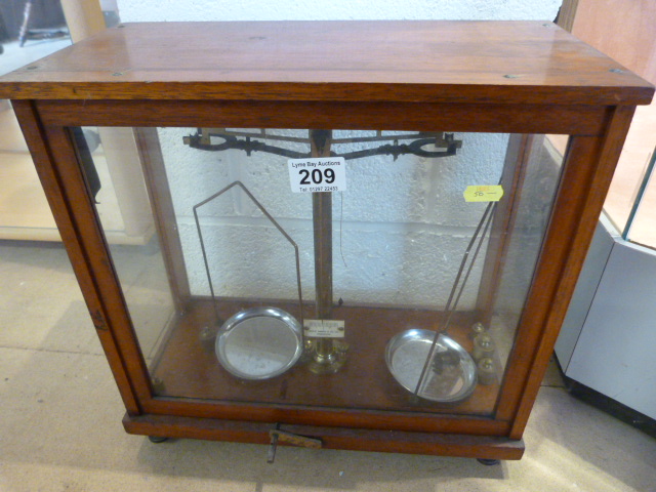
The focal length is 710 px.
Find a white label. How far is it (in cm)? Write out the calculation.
Position in the image: (318, 174)
Opposite edges: (289, 174), (345, 174)
Span in the image = 345 − 289 = 56 px
Real span ≈ 3.8 cm
Depth = focal length × real span / span in the image = 710 × 3.8 / 56 = 48.2 cm
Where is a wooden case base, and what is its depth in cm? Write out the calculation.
Position in the image: (329, 436)
Opposite edges: (123, 423), (523, 451)
Span in the image = √((523 − 123)² + (451 − 423)²) = 401 px
Real span ≈ 31.8 cm
Depth = focal length × real span / span in the image = 710 × 31.8 / 401 = 56.3 cm
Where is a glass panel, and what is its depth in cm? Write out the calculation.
Position in the image: (336, 263)
Opposite edges: (119, 276), (537, 251)
Span in the image = √((537 − 119)² + (276 − 251)²) = 419 px
Real span ≈ 33.1 cm
Depth = focal length × real span / span in the image = 710 × 33.1 / 419 = 56.1 cm
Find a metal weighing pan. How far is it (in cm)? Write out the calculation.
Position in the image: (441, 367)
Opposite edges: (387, 343), (475, 386)
Span in the image = √((475 − 387)² + (386 − 343)²) = 98 px
Real span ≈ 8.1 cm
Depth = focal length × real span / span in the image = 710 × 8.1 / 98 = 58.7 cm
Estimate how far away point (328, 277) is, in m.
0.56
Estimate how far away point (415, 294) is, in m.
0.59
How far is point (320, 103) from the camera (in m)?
0.42
